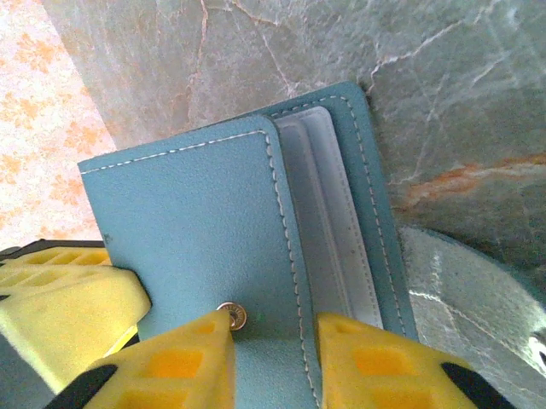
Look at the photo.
Estimate how far from the lens point (480, 327) is. No need to be exact.
about 9 centimetres
Estimate how far from the lens point (216, 210) is. No need to be exact.
about 9 centimetres
Estimate how far from the lens point (242, 48) is. No need to be exact.
about 12 centimetres
Estimate how far from the lens point (507, 231) is. No need to be exact.
about 7 centimetres
Estimate how far from the lens point (293, 200) is. No need to be exact.
about 8 centimetres
